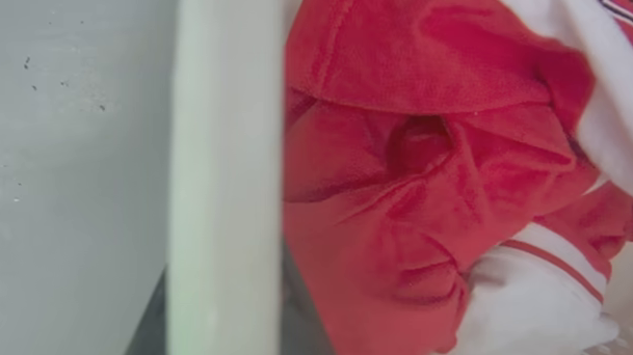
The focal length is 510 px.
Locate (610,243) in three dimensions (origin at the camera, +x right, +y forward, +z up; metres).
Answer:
(0.127, 0.235, -0.029)

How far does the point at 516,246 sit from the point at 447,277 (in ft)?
0.165

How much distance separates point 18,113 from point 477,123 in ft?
0.600

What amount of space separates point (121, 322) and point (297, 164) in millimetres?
123

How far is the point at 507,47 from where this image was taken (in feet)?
0.576

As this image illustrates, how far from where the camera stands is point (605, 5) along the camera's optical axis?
0.646 feet

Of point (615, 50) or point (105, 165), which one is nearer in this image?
point (615, 50)

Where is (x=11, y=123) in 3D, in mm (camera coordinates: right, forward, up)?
(-131, 204, 24)

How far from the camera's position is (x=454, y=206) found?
0.181m

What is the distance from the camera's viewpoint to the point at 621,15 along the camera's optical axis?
0.646 ft

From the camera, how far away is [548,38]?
0.549ft

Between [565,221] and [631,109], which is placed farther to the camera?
[565,221]

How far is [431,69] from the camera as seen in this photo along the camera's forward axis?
0.175 m

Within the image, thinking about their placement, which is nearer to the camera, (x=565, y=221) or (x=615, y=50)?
(x=615, y=50)

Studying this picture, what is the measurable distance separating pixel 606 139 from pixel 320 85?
0.097 meters

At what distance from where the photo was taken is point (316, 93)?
187 millimetres

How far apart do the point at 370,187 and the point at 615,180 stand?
0.088 meters

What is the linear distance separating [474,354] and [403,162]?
0.097m

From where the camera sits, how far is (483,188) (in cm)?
18.4

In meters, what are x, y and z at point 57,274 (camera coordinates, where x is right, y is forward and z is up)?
(-0.120, 0.220, -0.045)

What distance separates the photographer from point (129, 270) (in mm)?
229
